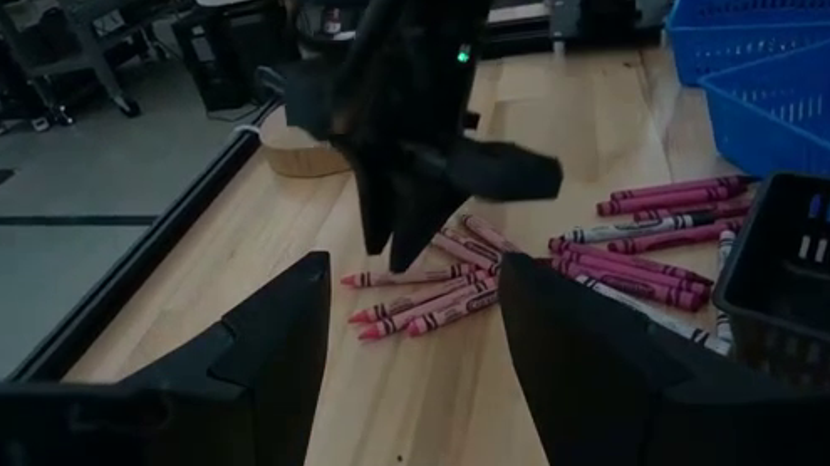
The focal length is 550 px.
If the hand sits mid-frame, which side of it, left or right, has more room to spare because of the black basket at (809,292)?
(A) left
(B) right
(A) left
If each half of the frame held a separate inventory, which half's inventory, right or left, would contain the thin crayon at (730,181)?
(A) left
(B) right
(B) right
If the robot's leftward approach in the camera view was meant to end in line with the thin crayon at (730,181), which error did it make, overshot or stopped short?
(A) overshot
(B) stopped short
(A) overshot
